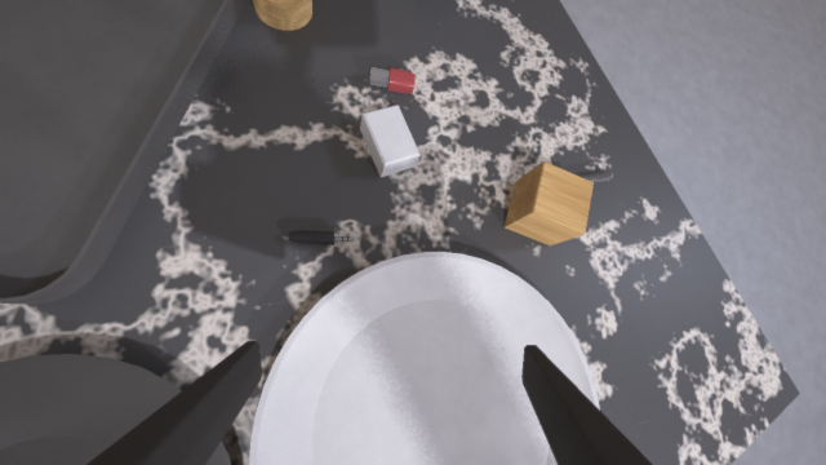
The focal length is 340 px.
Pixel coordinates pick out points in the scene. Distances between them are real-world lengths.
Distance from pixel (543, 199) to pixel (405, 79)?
6 inches
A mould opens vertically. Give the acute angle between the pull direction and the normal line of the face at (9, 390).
10°
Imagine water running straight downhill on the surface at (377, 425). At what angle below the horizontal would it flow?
0°
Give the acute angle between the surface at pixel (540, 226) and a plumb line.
0°
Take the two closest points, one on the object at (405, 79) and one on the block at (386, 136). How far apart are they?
1 inch
